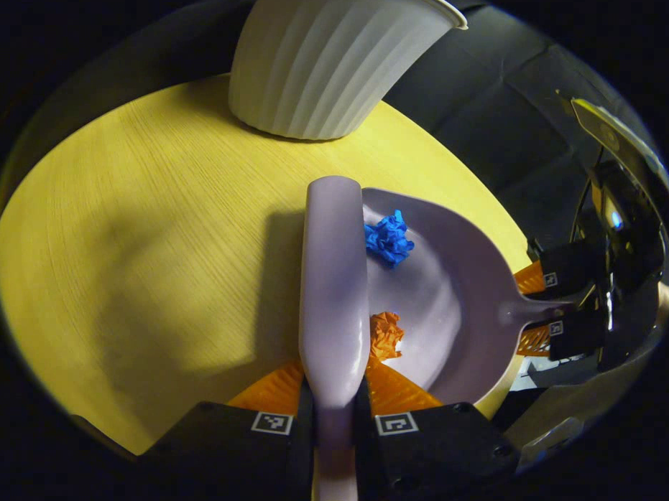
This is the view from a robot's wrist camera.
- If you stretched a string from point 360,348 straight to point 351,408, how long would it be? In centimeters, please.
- 3.7 cm
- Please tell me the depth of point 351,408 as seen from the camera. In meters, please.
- 0.087 m
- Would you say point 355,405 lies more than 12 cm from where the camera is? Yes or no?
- no
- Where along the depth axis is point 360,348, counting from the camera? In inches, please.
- 3.9 in
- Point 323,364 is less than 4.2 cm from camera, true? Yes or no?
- no
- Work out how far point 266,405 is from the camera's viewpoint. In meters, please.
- 0.074 m
